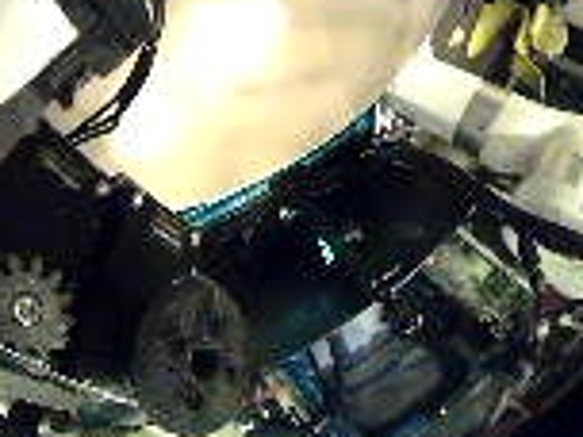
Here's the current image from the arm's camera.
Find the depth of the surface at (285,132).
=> 255 mm
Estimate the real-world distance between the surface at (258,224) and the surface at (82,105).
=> 351 mm
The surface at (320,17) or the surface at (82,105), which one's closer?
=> The surface at (82,105)
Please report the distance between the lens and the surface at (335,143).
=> 441 mm
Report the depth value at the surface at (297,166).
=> 424 mm
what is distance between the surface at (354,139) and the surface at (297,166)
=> 109 mm
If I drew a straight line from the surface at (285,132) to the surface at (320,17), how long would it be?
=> 103 mm
